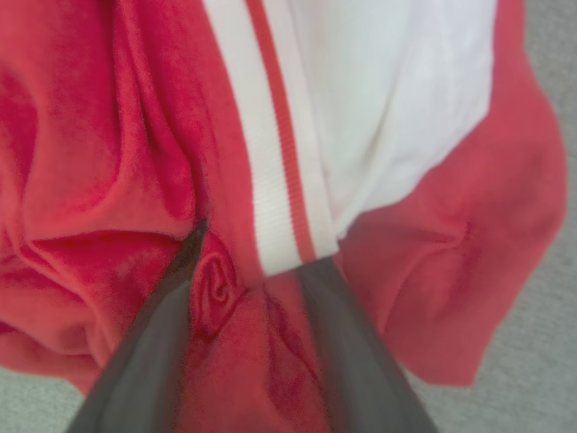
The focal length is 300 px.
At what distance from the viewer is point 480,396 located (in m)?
0.10

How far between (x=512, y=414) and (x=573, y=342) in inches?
1.27

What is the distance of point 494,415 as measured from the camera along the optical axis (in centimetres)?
10.5

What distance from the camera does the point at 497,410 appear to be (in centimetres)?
10.5

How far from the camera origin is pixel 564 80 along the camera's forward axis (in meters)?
0.09

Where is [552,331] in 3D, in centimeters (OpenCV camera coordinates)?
(8.7, 3.8, 9.9)

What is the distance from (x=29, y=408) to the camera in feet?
0.34

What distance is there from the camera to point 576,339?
101mm

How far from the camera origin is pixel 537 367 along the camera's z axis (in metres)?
0.10

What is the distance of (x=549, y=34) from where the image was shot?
0.270 feet

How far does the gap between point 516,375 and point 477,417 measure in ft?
0.07

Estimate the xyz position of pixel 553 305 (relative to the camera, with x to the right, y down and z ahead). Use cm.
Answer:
(8.5, 2.9, 9.8)

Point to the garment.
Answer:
(61, 151)
